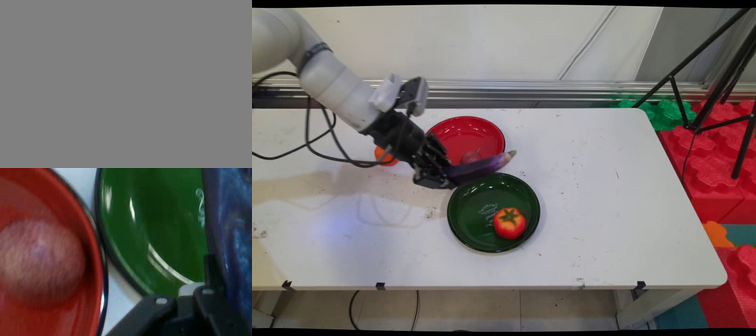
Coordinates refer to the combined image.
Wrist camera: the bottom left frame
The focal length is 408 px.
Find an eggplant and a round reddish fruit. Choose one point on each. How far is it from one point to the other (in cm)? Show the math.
Eggplant: pixel (246, 213), depth ≈ 16.1 cm
Round reddish fruit: pixel (37, 257), depth ≈ 26.8 cm
Gap across the image ≈ 12.2 cm
Depth gap = 26.8 − 16.1 = 10.7 cm
Straight-line distance = √(gap across the image² + depth gap²) = √(12.2² + 10.7²) = 16.2 cm
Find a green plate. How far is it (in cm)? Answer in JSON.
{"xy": [144, 221], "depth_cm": 33.6}
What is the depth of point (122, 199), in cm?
32.7
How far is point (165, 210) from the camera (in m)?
0.340
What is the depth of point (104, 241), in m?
0.301
